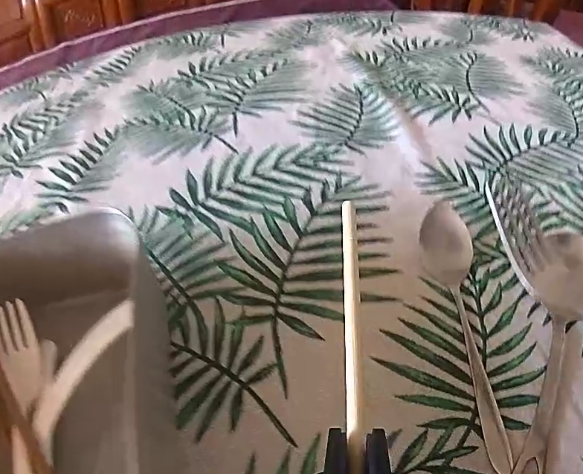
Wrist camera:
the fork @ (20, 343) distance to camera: 18.3 cm
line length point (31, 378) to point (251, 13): 94.9 cm
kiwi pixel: not found
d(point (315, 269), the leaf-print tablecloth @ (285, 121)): 15.4 cm
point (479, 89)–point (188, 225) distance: 28.8 cm
